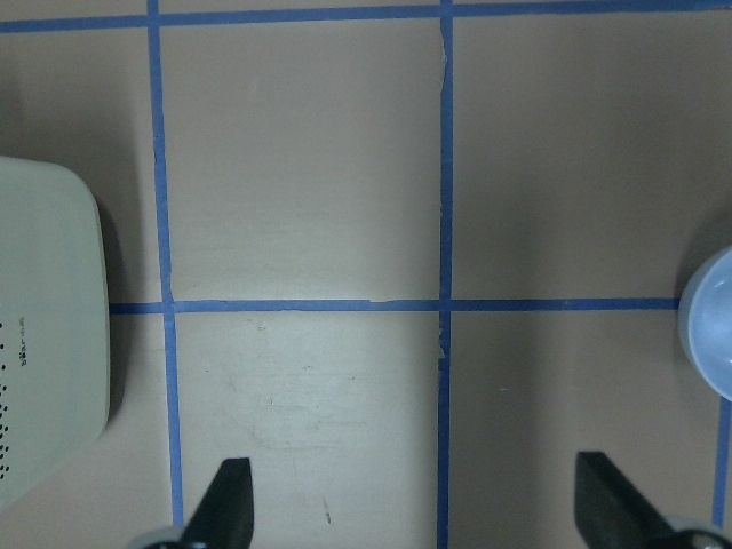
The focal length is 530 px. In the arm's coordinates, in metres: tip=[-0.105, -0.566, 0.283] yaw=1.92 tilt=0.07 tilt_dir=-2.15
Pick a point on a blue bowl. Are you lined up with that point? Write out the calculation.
Blue bowl: at (705, 308)
Spot straight below the gripper: (400, 323)
Error right in the image ~ 0.252 m
Error up in the image ~ 0.010 m
Image right, in the arm's axes = (cos(yaw), sin(yaw)) = (cos(1.92), sin(1.92)) = (-0.342, 0.940)
Image up, in the arm's axes = (-sin(yaw), cos(yaw)) = (-0.940, -0.342)
Move = error right * image right + error up * image up = 0.252 * (-0.342, 0.940) + 0.010 * (-0.940, -0.342) = (-0.096, 0.233) m
Target = tip + move = (-0.105, -0.566) + (-0.096, 0.233) = (-0.201, -0.333) m
Distance to move = sqrt((-0.096)**2 + 0.233**2) = 0.252 m
Lined up (within 0.02 m)? 0.252 >= 0.02, so no
